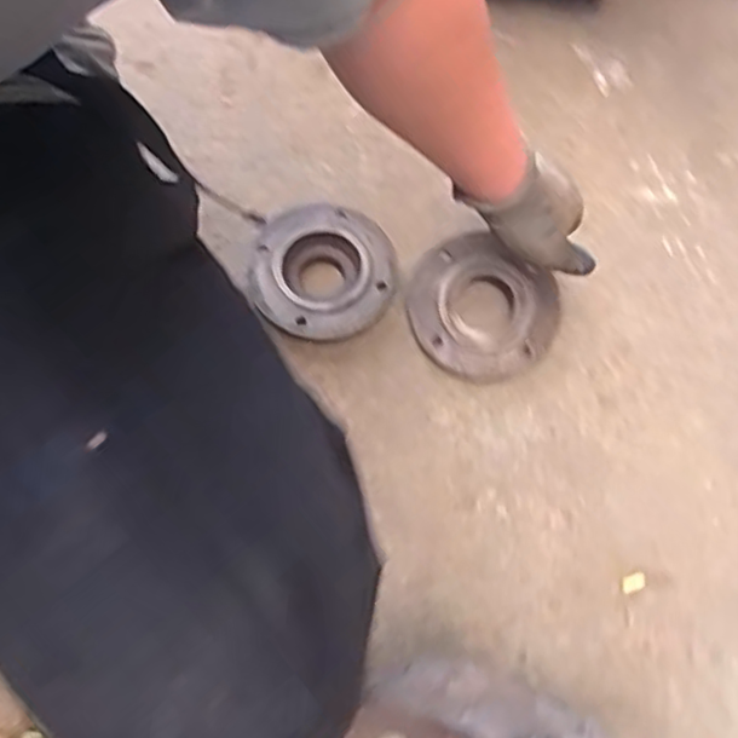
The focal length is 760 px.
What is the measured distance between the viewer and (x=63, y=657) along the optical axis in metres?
0.277

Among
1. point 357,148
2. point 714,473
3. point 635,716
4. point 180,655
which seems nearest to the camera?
point 180,655

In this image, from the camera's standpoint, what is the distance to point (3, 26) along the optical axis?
26.9 centimetres

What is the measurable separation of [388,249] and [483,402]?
0.607 feet

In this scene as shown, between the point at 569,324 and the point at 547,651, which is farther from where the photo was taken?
the point at 569,324

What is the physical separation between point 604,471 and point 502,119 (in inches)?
14.80

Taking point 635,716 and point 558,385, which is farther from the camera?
point 558,385

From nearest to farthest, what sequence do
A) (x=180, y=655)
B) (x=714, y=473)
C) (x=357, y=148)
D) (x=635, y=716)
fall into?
(x=180, y=655)
(x=635, y=716)
(x=714, y=473)
(x=357, y=148)

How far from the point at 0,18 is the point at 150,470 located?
163 mm

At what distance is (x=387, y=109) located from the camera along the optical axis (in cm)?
53.6

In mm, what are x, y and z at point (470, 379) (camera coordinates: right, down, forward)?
(102, 11, 776)

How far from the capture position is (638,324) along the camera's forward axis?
823mm

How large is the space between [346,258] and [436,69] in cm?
31.3

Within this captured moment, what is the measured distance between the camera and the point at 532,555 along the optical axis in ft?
2.392

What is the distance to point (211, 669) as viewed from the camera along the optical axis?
26.9cm

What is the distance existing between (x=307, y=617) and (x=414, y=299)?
0.542m

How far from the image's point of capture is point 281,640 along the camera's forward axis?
0.918ft

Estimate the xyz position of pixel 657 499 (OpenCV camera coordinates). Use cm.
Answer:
(28.4, 12.9, 75.1)

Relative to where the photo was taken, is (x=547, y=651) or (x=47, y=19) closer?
(x=47, y=19)

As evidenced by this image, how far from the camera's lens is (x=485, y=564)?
2.372ft

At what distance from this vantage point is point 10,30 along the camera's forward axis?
0.274 m

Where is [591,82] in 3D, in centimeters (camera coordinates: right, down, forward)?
(26.4, -33.8, 94.1)

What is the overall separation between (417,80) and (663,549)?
49.0 centimetres
